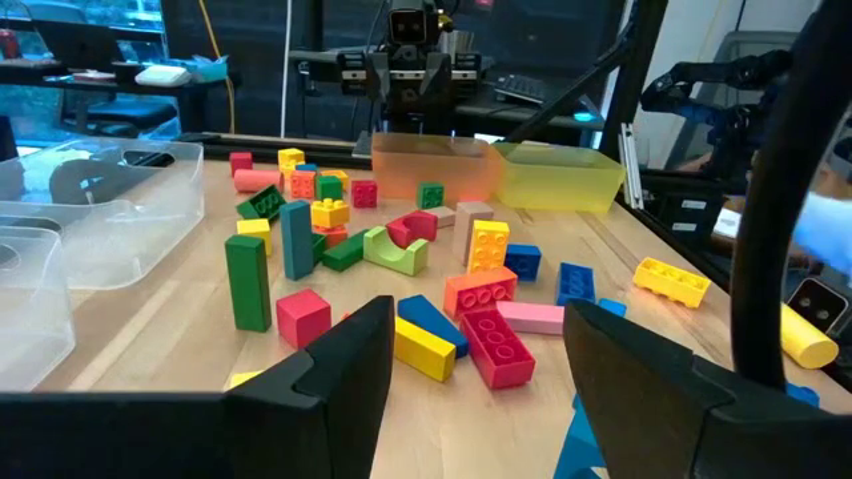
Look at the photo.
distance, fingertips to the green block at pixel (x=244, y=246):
24.4 centimetres
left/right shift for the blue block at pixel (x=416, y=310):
2.2 centimetres to the left
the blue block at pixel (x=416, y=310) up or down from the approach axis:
down
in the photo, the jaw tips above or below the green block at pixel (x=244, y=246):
below
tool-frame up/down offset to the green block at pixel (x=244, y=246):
5.1 centimetres down
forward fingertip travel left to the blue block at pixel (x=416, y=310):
22.1 centimetres
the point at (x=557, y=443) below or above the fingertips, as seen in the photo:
below
